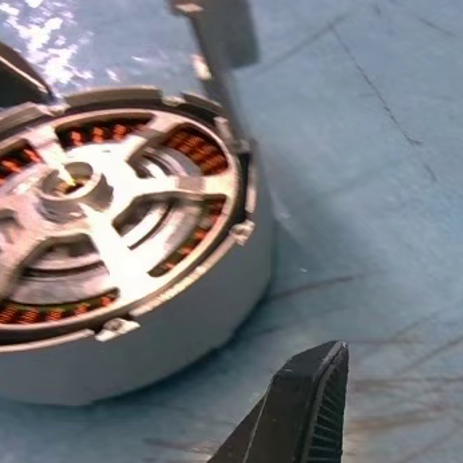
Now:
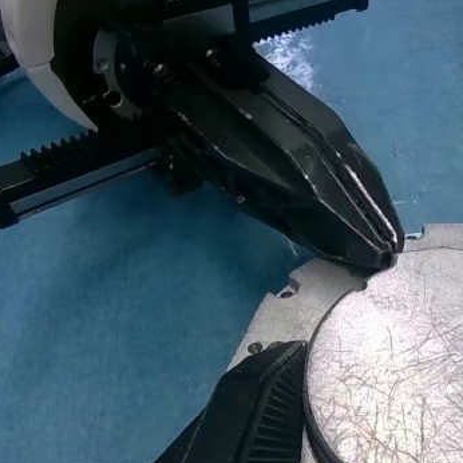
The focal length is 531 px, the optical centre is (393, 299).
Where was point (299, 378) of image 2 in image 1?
on the gripper
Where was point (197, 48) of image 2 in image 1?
out of view
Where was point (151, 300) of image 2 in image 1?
out of view
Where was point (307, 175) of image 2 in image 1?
out of view
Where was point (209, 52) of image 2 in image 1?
out of view
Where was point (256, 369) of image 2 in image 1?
on the gripper
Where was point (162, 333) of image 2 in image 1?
out of view
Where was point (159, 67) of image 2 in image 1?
out of view
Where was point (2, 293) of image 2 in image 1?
out of view
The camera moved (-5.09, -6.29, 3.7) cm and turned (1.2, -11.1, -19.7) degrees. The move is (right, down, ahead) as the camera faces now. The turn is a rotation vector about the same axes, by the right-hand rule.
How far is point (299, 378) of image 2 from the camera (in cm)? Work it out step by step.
In image 1: it moves with the camera, so can't triangulate
Depth by eye: about 9.7 cm
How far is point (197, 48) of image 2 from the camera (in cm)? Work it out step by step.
In image 1: out of view, so can't triangulate
Depth by eye: about 12.5 cm
